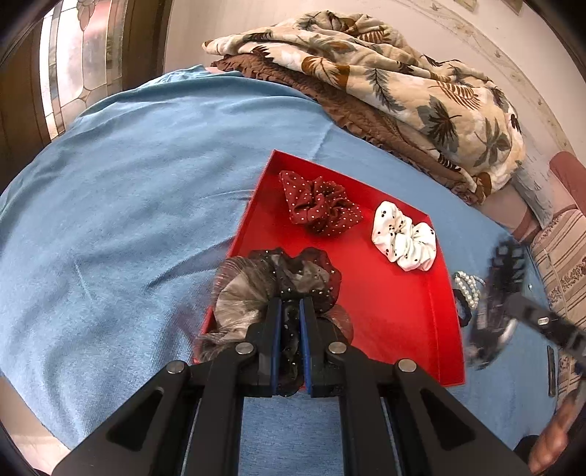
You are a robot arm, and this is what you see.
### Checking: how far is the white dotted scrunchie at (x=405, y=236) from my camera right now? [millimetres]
239 mm

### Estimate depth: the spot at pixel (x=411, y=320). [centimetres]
20.4 cm

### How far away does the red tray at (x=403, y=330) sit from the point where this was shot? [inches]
7.7 in

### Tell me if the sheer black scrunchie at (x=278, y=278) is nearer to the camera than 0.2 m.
Yes

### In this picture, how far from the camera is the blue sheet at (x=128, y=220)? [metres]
0.173 m

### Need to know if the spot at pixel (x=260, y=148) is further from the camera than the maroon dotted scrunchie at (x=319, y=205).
Yes

